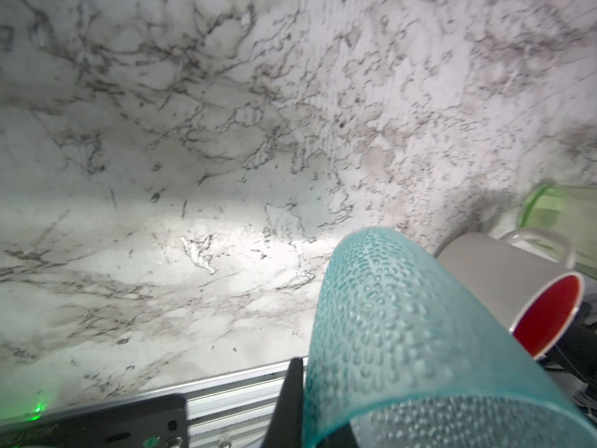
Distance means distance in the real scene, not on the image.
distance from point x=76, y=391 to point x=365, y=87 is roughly 266 mm
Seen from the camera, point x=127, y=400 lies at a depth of 179 mm.
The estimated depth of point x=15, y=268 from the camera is 133 mm.
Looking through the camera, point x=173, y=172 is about 142 mm away.
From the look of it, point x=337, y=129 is 166 mm from the camera.
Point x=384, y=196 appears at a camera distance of 196 mm.
